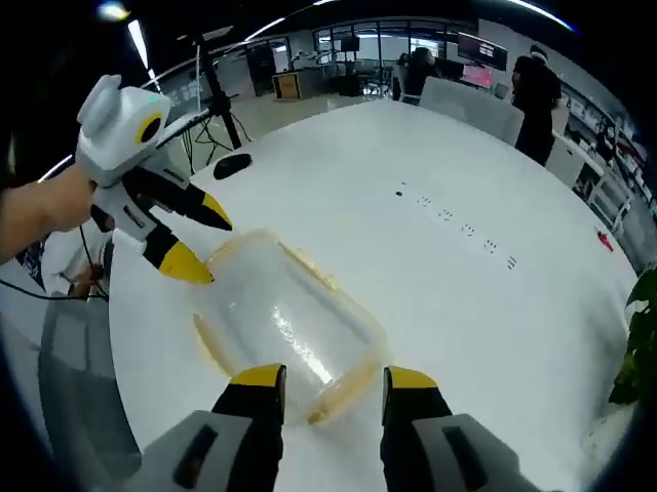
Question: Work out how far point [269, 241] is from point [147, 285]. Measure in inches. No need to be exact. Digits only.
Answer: 10

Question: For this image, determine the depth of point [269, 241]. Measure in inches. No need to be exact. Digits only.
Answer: 12

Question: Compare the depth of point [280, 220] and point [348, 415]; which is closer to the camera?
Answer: point [348, 415]

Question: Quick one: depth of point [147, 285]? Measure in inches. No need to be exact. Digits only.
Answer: 11

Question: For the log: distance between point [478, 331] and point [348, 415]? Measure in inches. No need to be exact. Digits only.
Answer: 7

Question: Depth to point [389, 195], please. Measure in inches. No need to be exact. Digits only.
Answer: 13

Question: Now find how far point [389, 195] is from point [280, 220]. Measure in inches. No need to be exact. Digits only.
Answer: 7

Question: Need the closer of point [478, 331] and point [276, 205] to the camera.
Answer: point [478, 331]

